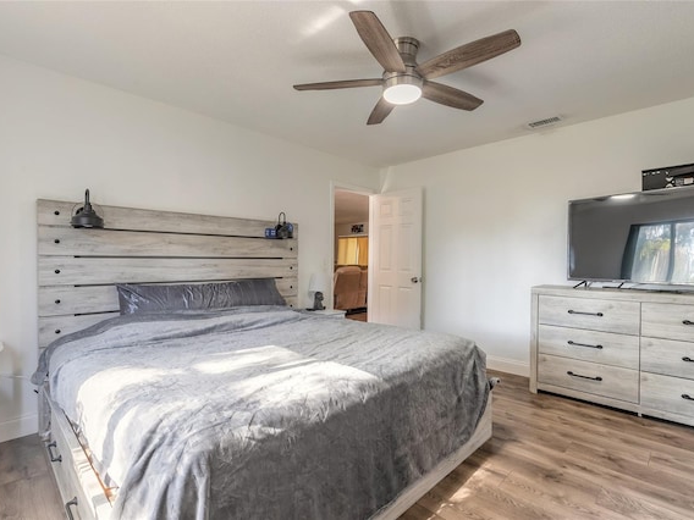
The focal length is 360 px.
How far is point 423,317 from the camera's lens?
4553mm

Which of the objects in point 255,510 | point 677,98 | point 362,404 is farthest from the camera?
point 677,98

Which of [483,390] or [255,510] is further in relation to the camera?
[483,390]

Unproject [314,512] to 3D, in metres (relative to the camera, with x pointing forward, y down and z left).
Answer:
(1.18, 0.83, 0.10)

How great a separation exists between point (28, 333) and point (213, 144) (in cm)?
198

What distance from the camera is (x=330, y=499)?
1.24 meters

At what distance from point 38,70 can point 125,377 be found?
2360mm

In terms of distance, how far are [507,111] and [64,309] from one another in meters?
3.73

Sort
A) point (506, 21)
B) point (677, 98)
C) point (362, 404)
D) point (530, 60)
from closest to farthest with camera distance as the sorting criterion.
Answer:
point (362, 404)
point (506, 21)
point (530, 60)
point (677, 98)

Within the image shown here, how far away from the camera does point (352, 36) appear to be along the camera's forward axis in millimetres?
2039

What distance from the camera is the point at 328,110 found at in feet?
10.0

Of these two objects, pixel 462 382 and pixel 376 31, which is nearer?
pixel 376 31

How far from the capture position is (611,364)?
9.04 feet

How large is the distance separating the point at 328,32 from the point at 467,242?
2.81m

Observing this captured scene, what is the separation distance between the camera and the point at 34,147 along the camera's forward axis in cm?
247

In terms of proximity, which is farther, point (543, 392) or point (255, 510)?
point (543, 392)

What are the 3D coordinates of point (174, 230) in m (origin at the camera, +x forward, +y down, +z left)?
(3.02, -0.25, 1.43)

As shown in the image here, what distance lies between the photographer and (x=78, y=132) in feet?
8.66

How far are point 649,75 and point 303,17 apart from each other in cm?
238

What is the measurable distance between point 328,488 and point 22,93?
10.0 feet

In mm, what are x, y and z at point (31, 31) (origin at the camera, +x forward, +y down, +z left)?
(2106, -1306, 1798)

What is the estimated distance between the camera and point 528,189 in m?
3.65

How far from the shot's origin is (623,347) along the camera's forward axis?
2.70 m
